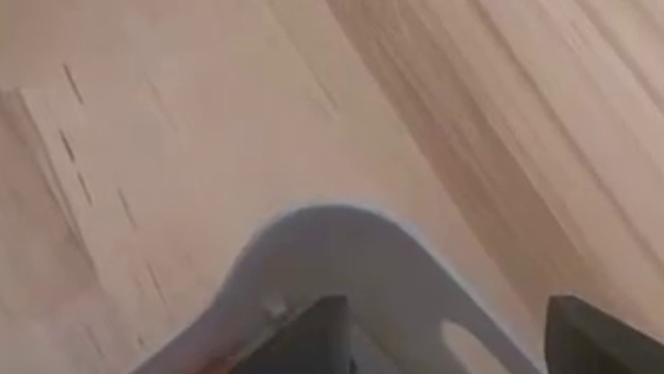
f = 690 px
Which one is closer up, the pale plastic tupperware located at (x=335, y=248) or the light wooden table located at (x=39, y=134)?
the pale plastic tupperware

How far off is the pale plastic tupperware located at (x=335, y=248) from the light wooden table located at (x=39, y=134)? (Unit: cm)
12.7 cm

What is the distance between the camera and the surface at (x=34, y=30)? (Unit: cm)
24.0 cm

